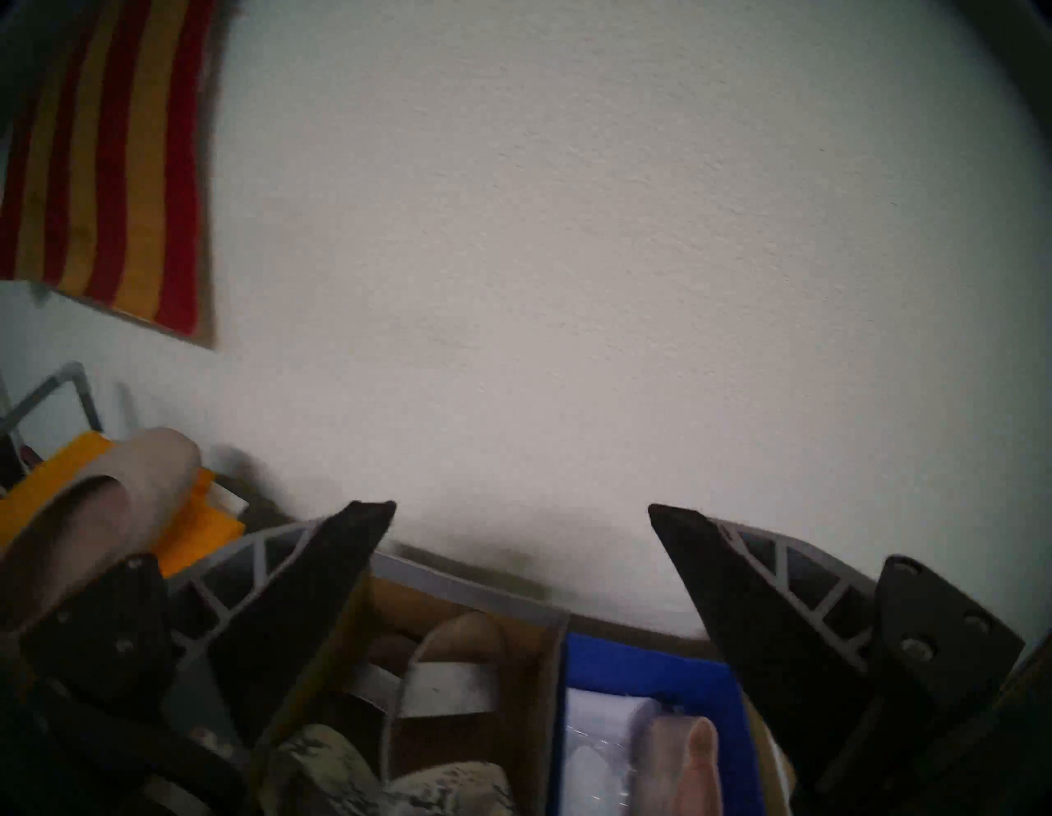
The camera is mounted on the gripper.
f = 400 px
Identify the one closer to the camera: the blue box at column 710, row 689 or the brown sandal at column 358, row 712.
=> The brown sandal
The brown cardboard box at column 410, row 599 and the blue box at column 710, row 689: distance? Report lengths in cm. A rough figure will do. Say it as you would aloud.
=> Thirty centimetres
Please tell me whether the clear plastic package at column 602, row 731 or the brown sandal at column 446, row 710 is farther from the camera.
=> The clear plastic package
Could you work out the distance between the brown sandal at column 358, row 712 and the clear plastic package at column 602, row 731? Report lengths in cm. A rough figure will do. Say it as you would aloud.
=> Twenty-three centimetres
